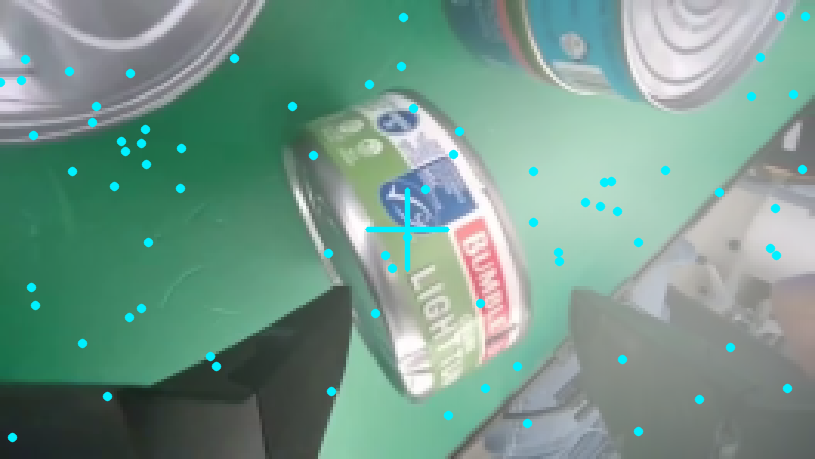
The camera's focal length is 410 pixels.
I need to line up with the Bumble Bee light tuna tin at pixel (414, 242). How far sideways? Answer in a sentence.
Compared with the fingertips, the Bumble Bee light tuna tin at pixel (414, 242) sits off to the side by 0.9 cm left.
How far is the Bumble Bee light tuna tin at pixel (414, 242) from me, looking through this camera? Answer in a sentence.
Measured from the camera, the Bumble Bee light tuna tin at pixel (414, 242) is 8.6 cm away.
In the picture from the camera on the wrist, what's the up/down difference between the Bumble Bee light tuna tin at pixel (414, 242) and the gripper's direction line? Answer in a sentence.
In the wrist view, the vertical jog that puts the tool tip in line with the Bumble Bee light tuna tin at pixel (414, 242) is 2.4 cm up.
